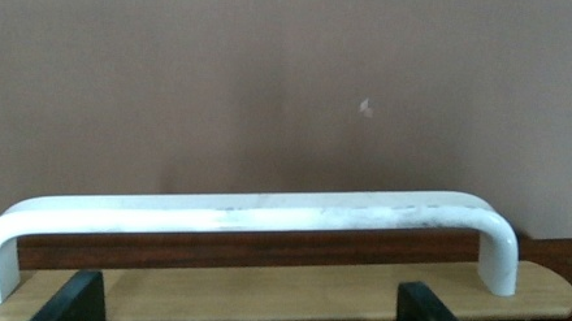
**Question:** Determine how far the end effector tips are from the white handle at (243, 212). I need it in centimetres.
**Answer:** 2.8 cm

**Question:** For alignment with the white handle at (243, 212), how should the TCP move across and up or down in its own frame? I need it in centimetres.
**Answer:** left 0.4 cm and up 2.5 cm

